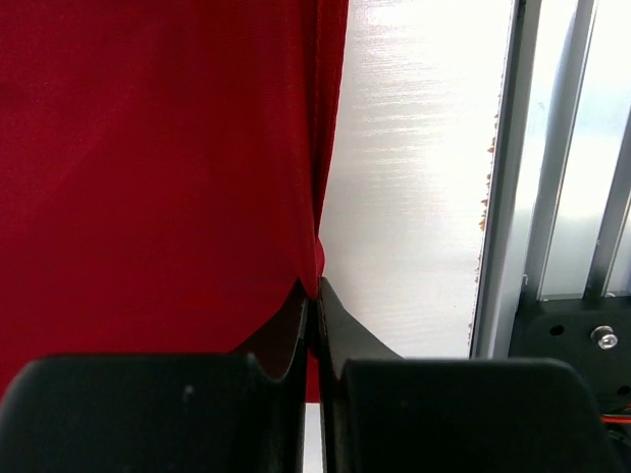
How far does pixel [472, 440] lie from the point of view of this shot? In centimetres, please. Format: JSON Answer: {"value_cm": 3.0}
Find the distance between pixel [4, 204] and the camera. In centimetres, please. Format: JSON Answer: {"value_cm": 15.8}
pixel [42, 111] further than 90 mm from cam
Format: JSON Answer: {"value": true}
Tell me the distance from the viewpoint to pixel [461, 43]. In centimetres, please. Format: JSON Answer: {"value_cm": 13.9}
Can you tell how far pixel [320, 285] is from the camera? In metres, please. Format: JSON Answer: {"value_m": 0.137}
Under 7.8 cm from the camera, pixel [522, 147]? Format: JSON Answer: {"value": false}
